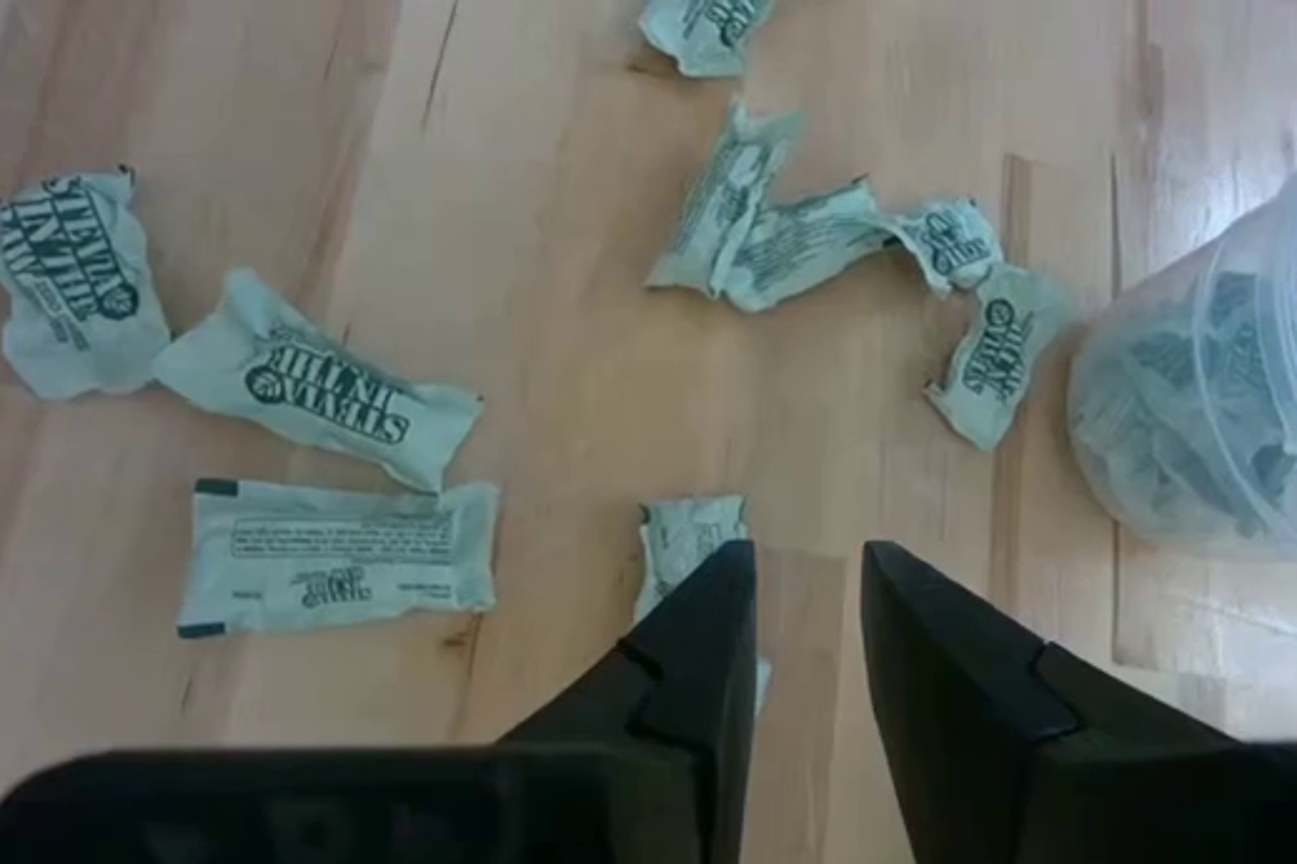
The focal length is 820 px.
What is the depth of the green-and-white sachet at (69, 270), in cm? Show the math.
Real size ≈ 4.2 cm
Edge pixels: (49, 178), (96, 389)
Size in the image = √((96 − 49)² + (389 − 178)²) = 216 px
Distance = focal length × real size ÷ size in the image = 820 × 4.2 ÷ 216 = 15.9 cm
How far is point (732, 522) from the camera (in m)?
0.201
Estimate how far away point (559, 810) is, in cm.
3.6
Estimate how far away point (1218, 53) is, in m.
0.303
